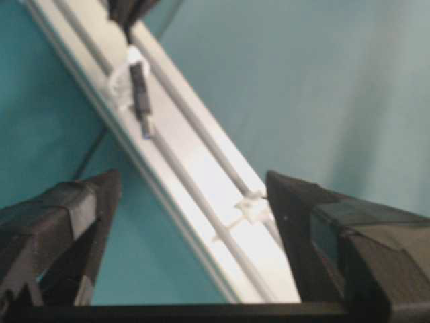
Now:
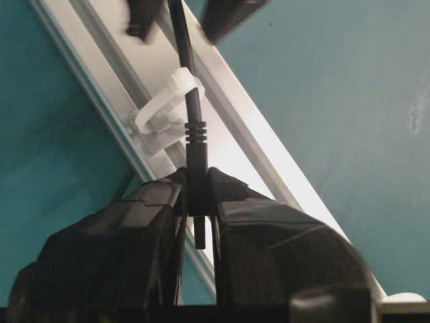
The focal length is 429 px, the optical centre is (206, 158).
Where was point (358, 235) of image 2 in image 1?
[260, 172]
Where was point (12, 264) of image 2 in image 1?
[25, 184]
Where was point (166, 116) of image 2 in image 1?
[127, 84]
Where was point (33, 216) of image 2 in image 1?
[39, 155]
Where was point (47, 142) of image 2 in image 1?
[48, 110]
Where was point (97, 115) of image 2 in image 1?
[81, 93]
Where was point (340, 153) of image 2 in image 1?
[247, 120]
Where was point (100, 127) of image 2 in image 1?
[83, 101]
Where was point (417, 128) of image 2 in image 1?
[302, 105]
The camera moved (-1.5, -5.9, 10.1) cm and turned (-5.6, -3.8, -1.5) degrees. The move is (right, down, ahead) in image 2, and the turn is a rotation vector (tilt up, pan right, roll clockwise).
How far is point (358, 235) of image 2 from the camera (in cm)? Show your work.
In image 1: (260, 172)
Lens distortion: small
Without the rotation = (260, 172) rotated by (5.6, 3.8, 1.5) degrees = (289, 132)
Disparity in y = 132 - 235 = -103 px
Pixels from centre = 132 - 158 = -26 px
Depth = (focal length × move down - pixels from centre × move ahead) / disparity = (429 × (-5.9) - (-26) × 10.1) / (-103) = (-2531.1 - (-262.6)) / (-103) = -2268.5 / (-103) = 22.0 cm
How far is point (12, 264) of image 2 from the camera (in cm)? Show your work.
In image 1: (25, 184)
Lens distortion: small
Without the rotation = (25, 184) rotated by (5.6, 3.8, 1.5) degrees = (58, 138)
Disparity in y = 138 - 264 = -126 px
Pixels from centre = 138 - 158 = -20 px
Depth = (focal length × move down - pixels from centre × move ahead) / disparity = (429 × (-5.9) - (-20) × 10.1) / (-126) = (-2531.1 - (-202)) / (-126) = -2329.1 / (-126) = 18.5 cm
